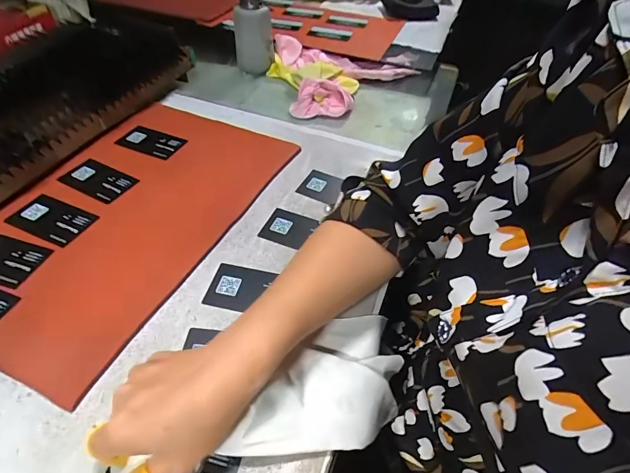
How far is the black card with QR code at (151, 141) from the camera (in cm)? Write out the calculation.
Opposite edges: (115, 142), (187, 141)
True span ≈ 9.8 cm
Span in the image = √((187 − 115)² + (142 − 141)²) = 72 px
Focal length ≈ 360 px
Depth = focal length × true span ÷ span in the image = 360 × 9.8 ÷ 72 = 49.0 cm
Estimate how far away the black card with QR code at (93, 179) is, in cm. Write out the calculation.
Opposite edges: (57, 180), (138, 182)
True span ≈ 9.9 cm
Span in the image = √((138 − 57)² + (182 − 180)²) = 81 px
Depth = focal length × true span ÷ span in the image = 360 × 9.9 ÷ 81 = 44.0 cm
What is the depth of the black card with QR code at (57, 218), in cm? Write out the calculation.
Opposite edges: (5, 221), (98, 217)
True span ≈ 10.2 cm
Span in the image = √((98 − 5)² + (221 − 217)²) = 93 px
Depth = focal length × true span ÷ span in the image = 360 × 10.2 ÷ 93 = 39.5 cm
